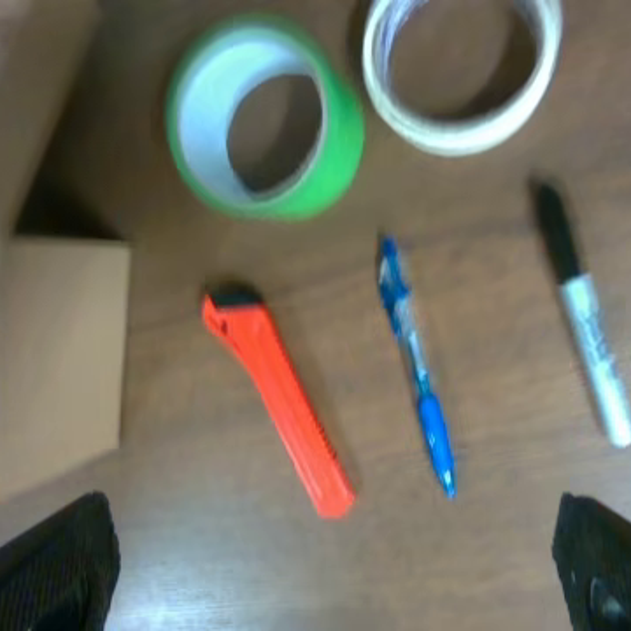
[INFO] fingertips → the slim black-and-white marker pen: 22.0cm.
